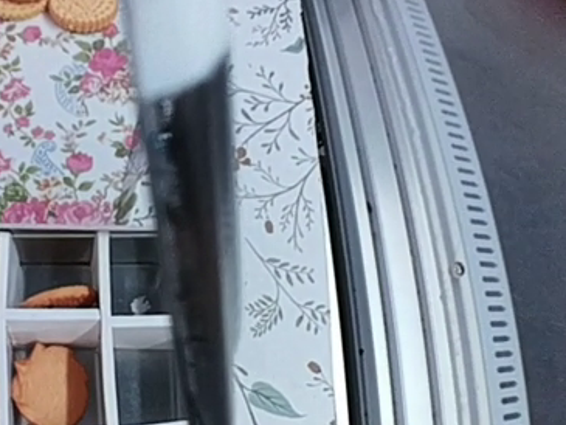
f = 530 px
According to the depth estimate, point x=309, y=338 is 0.298 meters from the camera.
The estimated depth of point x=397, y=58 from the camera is 0.433 meters.
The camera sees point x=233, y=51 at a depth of 0.369 meters.
